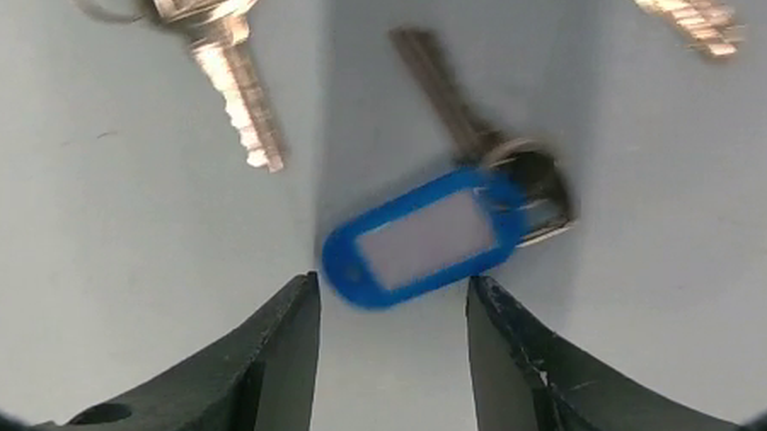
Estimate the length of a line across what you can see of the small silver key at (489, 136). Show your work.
Actual span ≈ 5.3 cm
Opposite edges: (405, 28), (563, 231)
Apparent span = √((563 − 405)² + (231 − 28)²) = 257 px
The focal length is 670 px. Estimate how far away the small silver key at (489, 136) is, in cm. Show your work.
Depth = focal length × actual span / apparent span = 670 × 5.3 / 257 = 13.8 cm
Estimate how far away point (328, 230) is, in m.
0.153
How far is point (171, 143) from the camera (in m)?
0.149
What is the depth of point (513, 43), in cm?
12.7
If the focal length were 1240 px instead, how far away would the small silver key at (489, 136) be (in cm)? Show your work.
Depth = focal length × actual span / apparent span = 1240 × 5.3 / 257 = 25.6 cm
